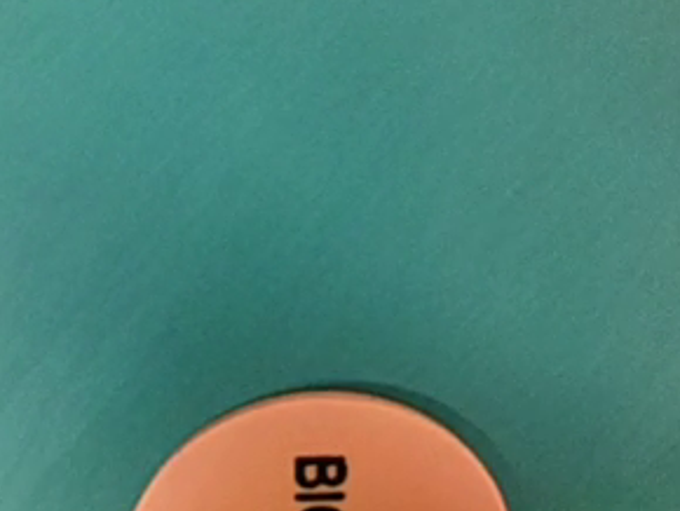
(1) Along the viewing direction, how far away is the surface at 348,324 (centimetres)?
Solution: That's 9.3 cm.
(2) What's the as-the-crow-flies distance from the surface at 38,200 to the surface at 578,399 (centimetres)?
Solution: Best guess: 7.0 cm.
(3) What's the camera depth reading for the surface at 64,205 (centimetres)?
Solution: It's about 8.9 cm away.
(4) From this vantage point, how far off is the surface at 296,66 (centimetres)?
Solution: Somewhere near 8.9 cm.
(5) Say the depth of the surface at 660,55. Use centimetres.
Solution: Close to 9.2 cm.
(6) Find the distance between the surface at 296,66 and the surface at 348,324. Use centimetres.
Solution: ~3.0 cm
